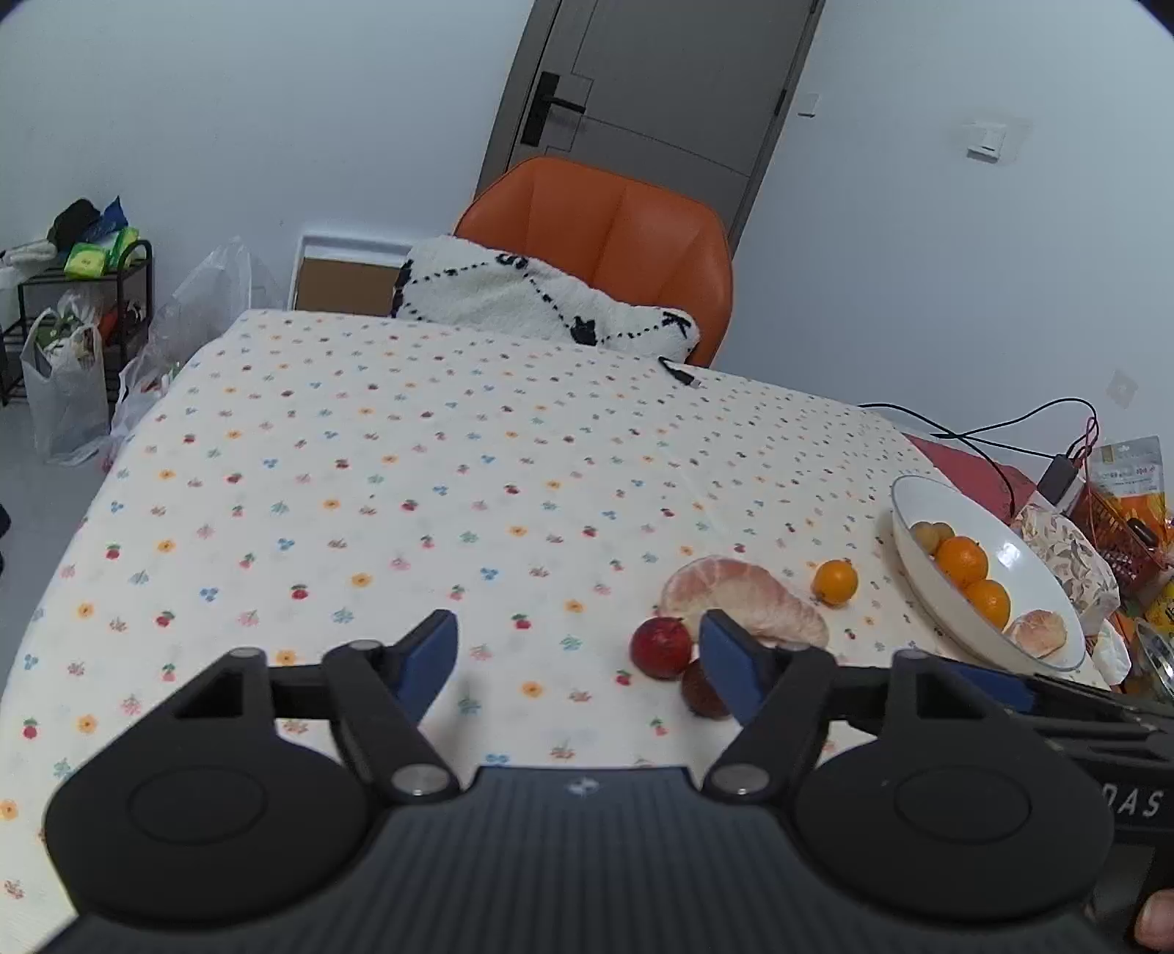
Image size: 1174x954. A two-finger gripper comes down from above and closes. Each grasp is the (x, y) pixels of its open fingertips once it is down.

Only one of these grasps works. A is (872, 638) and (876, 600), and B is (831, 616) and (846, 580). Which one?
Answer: B

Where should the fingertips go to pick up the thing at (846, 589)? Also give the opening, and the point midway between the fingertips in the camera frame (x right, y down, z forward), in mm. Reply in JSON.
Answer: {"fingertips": [[780, 562], [875, 615]], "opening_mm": 68, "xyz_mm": [142, 56, 286]}

